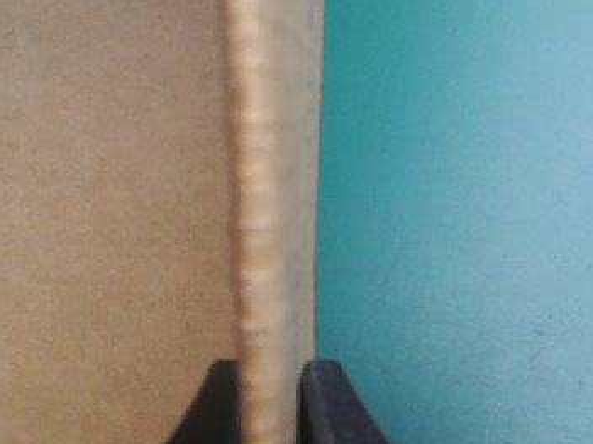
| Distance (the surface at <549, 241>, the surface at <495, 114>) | 77 mm. |
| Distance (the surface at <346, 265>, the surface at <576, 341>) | 119 mm. |
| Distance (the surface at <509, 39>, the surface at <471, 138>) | 63 mm. |
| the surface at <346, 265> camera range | 447 mm. |
